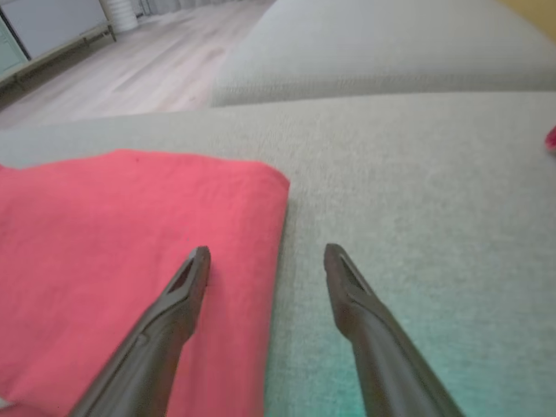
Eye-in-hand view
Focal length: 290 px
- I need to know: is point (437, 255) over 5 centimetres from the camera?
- yes
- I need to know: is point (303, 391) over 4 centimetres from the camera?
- yes
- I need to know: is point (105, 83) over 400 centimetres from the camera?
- no
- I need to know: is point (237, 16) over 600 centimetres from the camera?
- no
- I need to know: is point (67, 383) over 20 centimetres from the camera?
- no
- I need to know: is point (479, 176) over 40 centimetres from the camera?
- no
